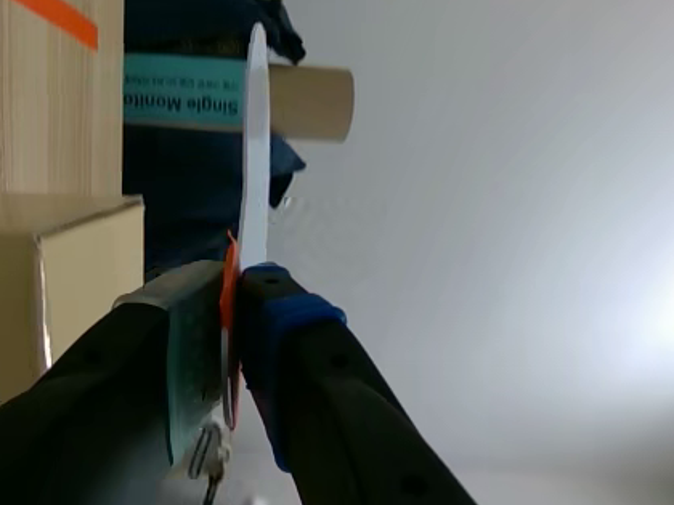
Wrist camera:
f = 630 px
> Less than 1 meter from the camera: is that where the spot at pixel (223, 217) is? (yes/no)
Yes
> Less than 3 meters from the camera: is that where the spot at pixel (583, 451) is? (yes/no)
Yes
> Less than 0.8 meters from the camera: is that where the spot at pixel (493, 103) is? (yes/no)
No
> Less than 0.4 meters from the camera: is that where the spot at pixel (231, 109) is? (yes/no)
No
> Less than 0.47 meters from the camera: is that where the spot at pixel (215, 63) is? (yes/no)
No
